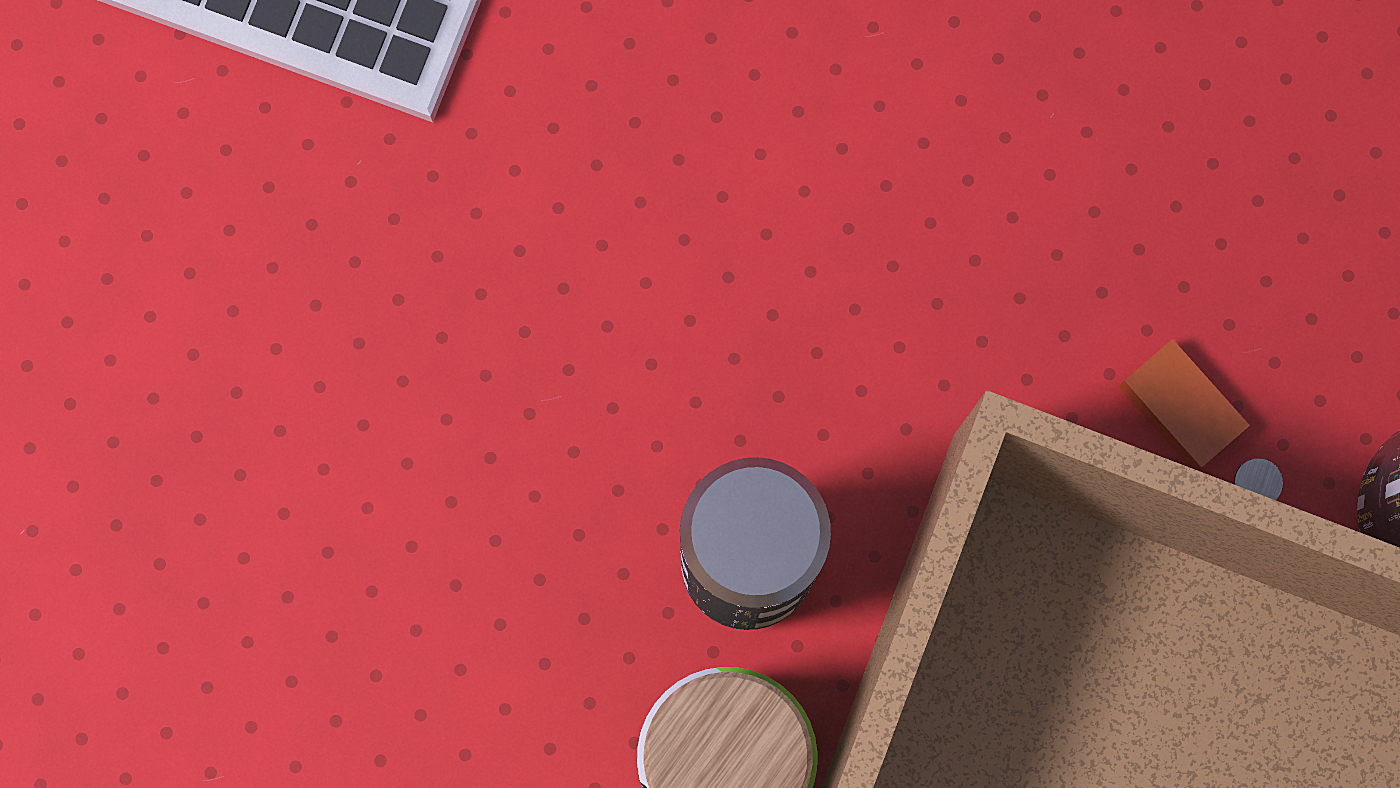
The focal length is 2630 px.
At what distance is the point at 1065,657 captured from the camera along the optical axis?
1.045 m

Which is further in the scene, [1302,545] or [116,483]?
[116,483]

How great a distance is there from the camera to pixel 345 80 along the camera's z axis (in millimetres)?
1069

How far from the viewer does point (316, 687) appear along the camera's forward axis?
1.045 meters

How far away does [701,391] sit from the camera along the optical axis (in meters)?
1.064

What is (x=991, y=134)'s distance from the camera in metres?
1.080

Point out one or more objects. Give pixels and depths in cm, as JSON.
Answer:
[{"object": "block", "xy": [1183, 405], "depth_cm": 104.8}, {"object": "coin", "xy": [1260, 478], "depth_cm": 105.7}]

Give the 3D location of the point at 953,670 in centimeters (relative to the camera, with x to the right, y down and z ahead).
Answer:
(10.0, 11.0, 104.4)

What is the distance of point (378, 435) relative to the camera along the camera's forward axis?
1060 mm

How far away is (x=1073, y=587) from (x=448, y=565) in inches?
9.82

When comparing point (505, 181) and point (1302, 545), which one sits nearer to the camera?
point (1302, 545)

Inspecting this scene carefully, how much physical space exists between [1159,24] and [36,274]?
47.1cm

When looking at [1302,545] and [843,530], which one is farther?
[843,530]

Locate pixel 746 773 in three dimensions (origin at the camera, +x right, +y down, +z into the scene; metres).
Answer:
(0.017, 0.136, 0.941)

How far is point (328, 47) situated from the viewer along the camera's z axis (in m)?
1.067

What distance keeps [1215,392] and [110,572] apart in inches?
17.57

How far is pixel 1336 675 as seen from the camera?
1044 millimetres

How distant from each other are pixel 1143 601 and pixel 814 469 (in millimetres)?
141
